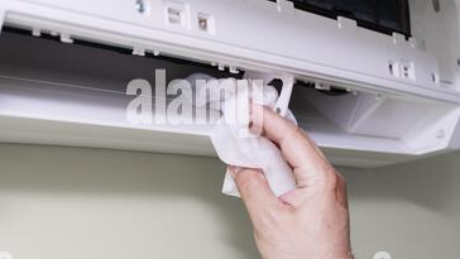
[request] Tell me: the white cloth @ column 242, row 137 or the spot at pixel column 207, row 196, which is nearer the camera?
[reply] white cloth @ column 242, row 137
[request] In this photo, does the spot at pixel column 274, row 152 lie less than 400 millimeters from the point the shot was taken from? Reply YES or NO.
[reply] NO
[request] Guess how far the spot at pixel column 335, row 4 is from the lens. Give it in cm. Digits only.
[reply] 97.6
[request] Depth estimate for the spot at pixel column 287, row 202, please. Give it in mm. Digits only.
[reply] 885
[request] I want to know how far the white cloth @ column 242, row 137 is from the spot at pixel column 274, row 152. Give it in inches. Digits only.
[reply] 1.5
